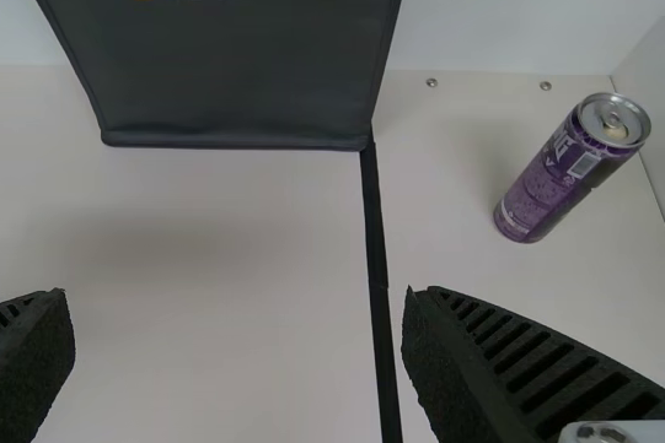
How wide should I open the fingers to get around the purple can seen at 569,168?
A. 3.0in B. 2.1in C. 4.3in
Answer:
B.
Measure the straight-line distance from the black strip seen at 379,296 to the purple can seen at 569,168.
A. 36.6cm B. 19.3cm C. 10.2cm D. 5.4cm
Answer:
B.
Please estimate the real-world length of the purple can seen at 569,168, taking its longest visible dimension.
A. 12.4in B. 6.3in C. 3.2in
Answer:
B.
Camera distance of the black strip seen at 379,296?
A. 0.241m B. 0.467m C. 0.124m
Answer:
B.
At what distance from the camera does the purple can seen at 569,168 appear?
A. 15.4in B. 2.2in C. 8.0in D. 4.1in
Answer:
A.
